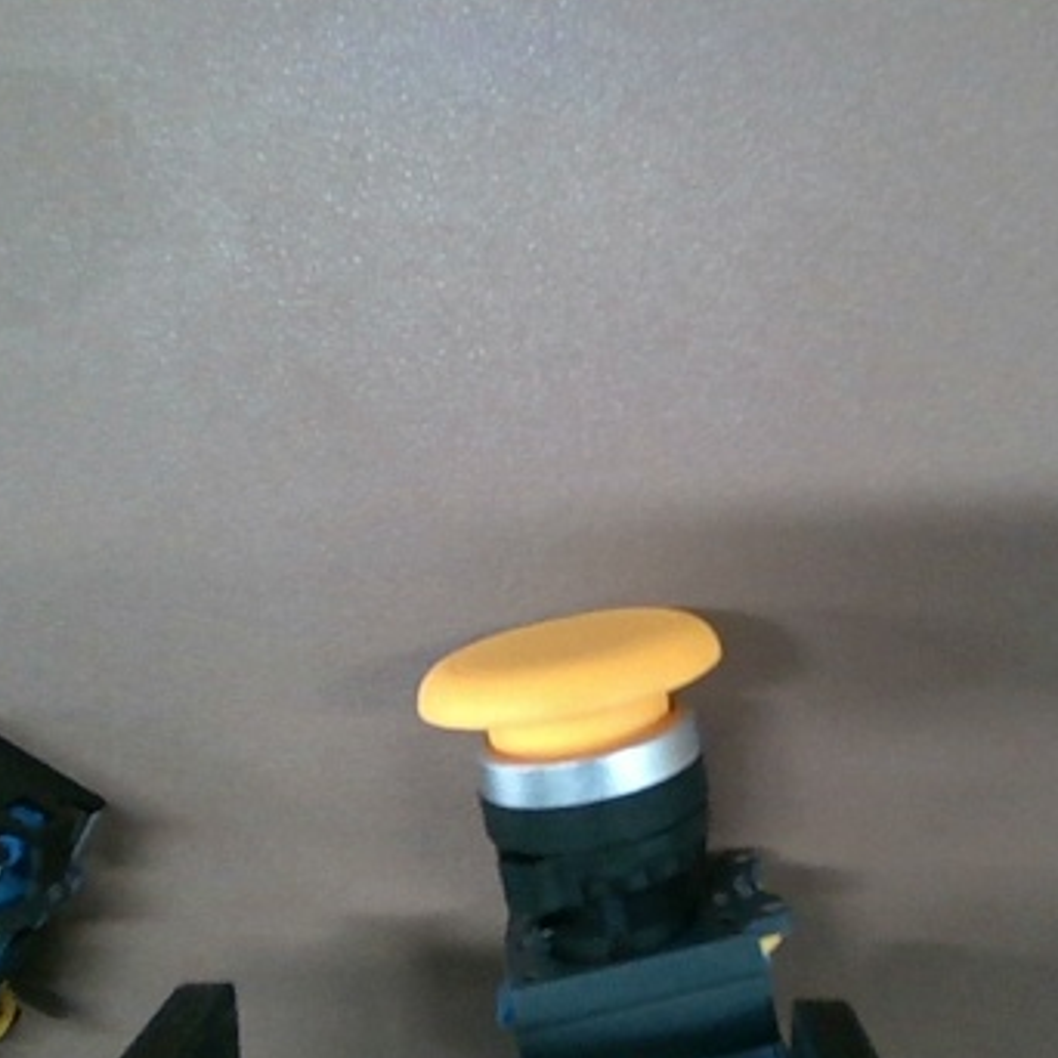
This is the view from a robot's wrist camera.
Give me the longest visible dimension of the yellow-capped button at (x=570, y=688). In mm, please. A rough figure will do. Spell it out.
Thirty-eight millimetres.
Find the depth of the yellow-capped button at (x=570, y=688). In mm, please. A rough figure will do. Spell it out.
One hundred forty-seven millimetres.
